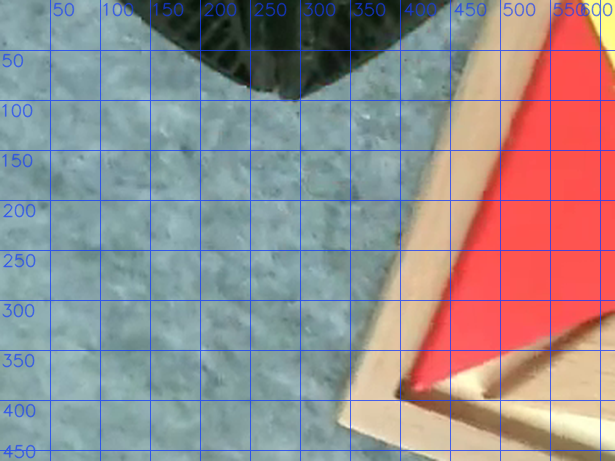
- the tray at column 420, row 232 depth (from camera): 0.169m
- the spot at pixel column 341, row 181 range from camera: 0.176m
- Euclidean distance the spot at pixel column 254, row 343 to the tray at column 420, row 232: 0.046m
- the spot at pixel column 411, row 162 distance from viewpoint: 0.178m
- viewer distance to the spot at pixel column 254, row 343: 0.175m
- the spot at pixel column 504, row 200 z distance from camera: 0.169m
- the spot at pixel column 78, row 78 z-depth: 0.170m
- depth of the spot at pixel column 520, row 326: 0.170m
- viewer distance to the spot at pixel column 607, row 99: 0.170m
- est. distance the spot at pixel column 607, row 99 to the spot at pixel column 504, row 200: 0.031m
